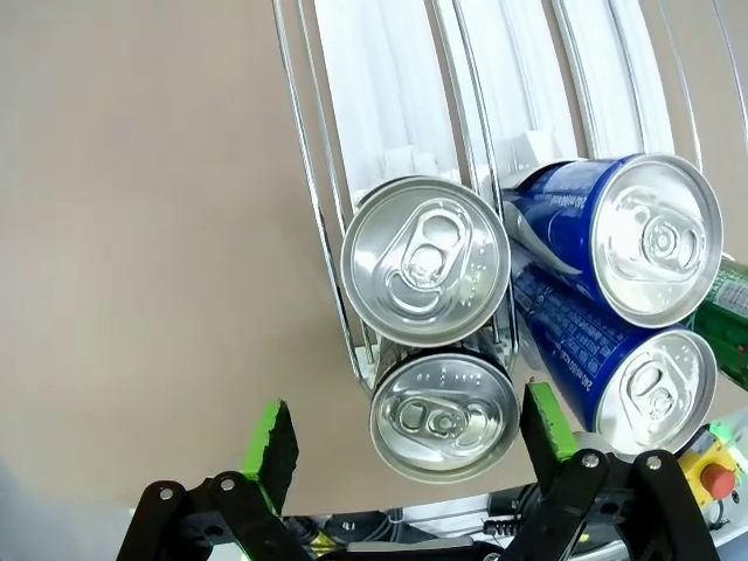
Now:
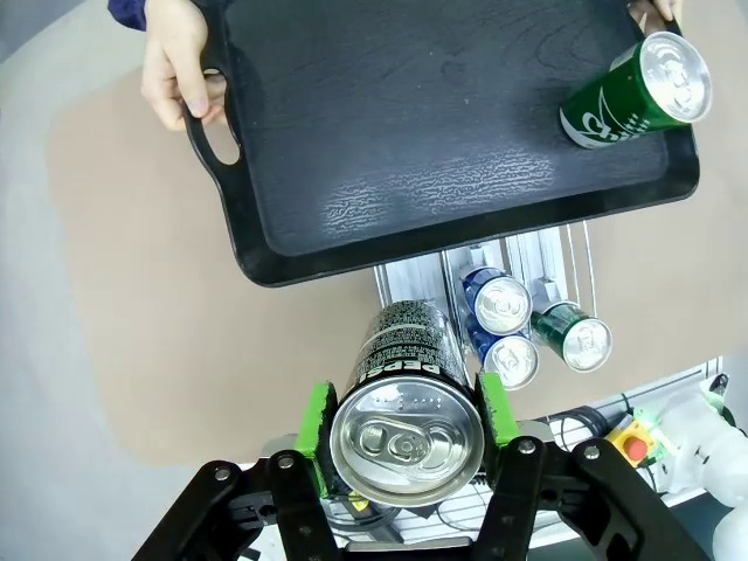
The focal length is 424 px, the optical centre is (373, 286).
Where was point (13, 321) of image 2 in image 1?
out of view
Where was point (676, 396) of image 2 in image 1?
out of view
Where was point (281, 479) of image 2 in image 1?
on the gripper
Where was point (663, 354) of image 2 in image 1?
out of view
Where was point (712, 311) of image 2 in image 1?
out of view
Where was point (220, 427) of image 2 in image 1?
[100, 455]
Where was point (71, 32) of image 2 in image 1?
out of view
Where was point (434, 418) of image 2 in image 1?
moved
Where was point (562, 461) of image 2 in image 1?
on the gripper
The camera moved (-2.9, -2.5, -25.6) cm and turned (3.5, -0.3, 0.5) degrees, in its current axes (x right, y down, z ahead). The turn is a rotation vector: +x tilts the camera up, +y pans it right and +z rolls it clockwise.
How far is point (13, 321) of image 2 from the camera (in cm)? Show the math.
In image 1: out of view, so can't triangulate
Depth ≈ 127.9 cm
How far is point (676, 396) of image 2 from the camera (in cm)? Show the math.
In image 1: out of view, so can't triangulate
Depth ≈ 64.9 cm
